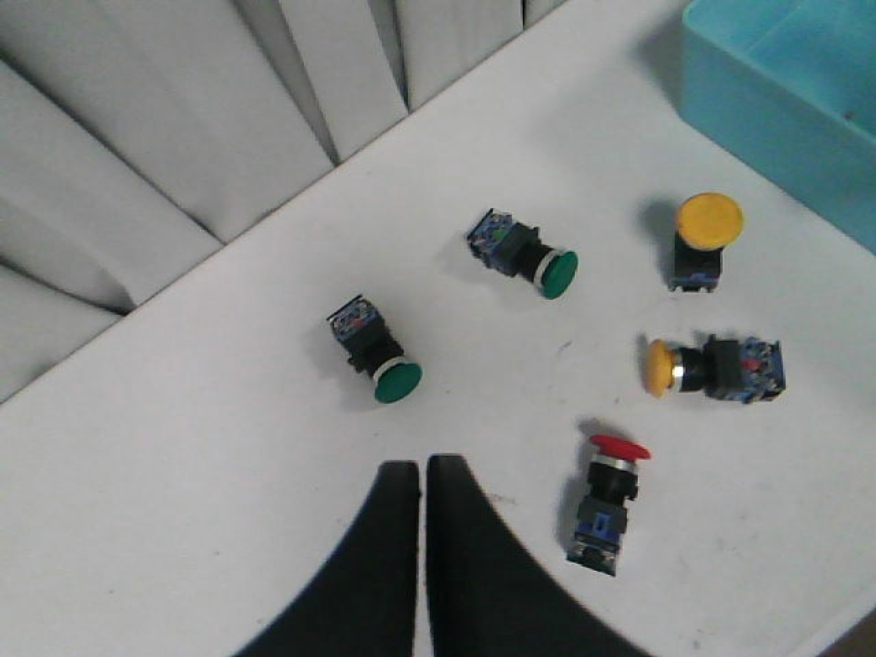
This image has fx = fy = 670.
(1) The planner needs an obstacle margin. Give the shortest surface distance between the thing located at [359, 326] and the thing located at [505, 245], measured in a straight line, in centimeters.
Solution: 8.4 centimeters
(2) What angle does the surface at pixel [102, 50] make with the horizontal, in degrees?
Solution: 84°
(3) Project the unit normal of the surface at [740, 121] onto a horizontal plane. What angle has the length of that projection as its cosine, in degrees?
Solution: 4°
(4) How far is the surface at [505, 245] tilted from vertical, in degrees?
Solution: 87°
